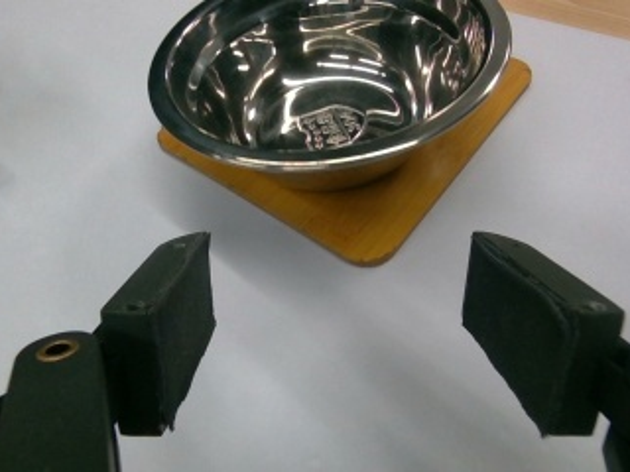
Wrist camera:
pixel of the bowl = column 331, row 75
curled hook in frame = no
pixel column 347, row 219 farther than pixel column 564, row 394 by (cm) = 10.4
